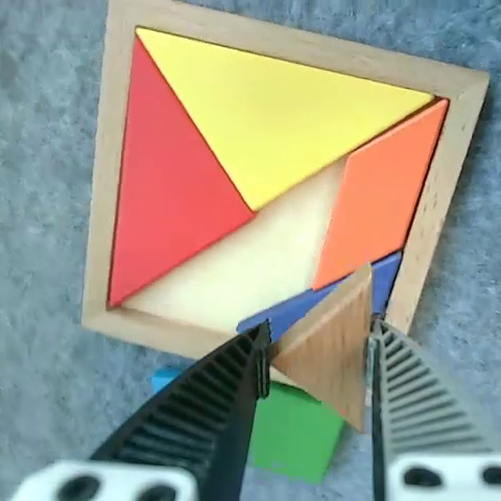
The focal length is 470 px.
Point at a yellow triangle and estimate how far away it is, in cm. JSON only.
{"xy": [273, 116], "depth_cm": 15.1}
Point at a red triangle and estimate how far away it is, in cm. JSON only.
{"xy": [170, 199], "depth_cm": 16.4}
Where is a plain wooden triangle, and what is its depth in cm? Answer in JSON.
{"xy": [331, 350], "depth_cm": 11.5}
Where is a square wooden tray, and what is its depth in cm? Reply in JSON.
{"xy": [305, 51], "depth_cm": 14.5}
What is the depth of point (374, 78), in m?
0.144
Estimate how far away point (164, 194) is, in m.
0.163
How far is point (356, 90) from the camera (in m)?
0.145
